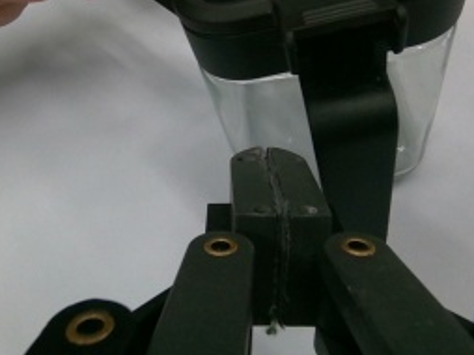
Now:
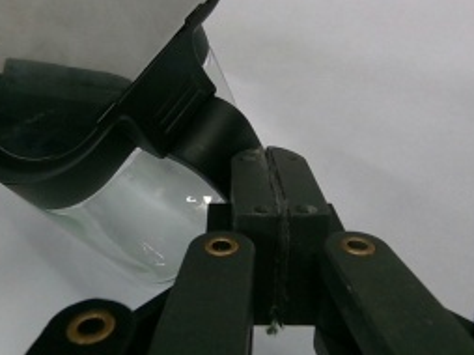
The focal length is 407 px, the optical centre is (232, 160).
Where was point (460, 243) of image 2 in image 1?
out of view
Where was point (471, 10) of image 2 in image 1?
out of view
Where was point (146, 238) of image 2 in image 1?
hidden
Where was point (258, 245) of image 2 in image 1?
on the gripper
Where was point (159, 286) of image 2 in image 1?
hidden
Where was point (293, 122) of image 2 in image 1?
out of view
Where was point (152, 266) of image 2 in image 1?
hidden
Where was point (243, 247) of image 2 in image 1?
on the gripper
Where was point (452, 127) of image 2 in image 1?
out of view
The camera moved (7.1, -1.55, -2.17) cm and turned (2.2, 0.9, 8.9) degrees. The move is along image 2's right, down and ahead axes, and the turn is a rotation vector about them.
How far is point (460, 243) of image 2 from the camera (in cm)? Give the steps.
Match in image 1: out of view, so can't triangulate
Estimated depth: about 13.5 cm
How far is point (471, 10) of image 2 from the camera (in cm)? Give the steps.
Match in image 1: out of view, so can't triangulate
Estimated depth: about 19.2 cm
